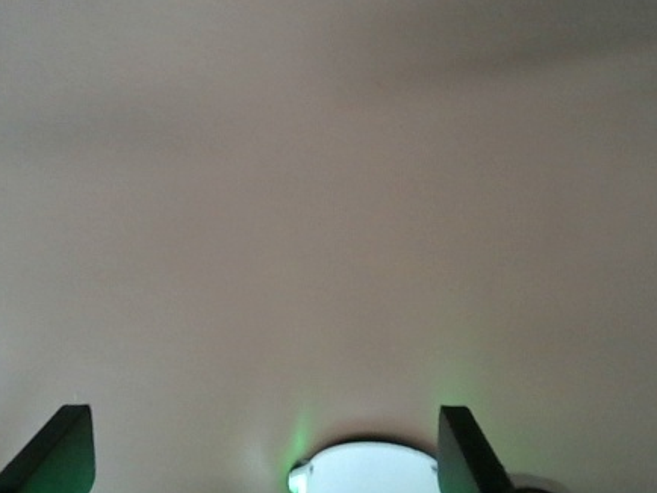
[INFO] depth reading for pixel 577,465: 563 millimeters.
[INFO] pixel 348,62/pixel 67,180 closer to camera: Pixel 348,62.
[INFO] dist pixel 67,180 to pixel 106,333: 165 millimeters.
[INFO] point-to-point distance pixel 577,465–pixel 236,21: 500 millimeters.
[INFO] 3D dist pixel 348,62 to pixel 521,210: 145 millimeters.
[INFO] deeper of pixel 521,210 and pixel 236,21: Pixel 521,210.
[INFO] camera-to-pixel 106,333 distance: 502 millimeters.
